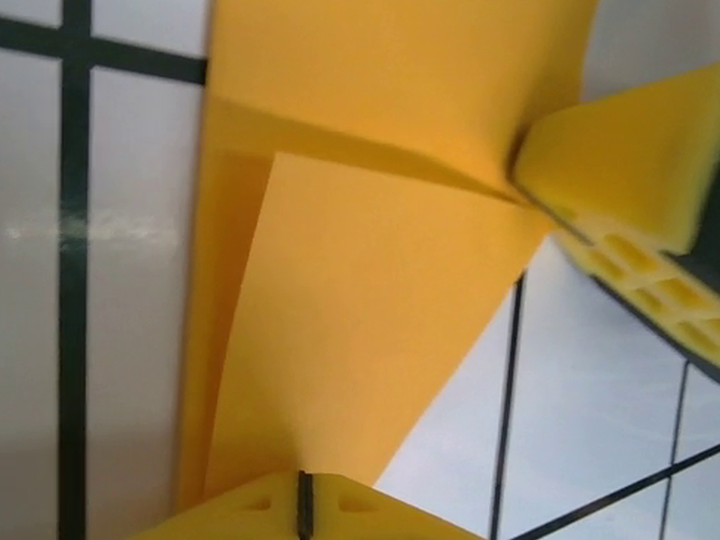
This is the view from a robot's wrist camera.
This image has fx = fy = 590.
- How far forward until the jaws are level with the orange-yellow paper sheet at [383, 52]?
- Close to 4.2 centimeters.
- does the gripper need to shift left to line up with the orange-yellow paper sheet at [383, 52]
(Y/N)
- N
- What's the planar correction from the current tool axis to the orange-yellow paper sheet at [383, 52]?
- It's 1.4 centimeters right and 6.4 centimeters up in the gripper's frame.
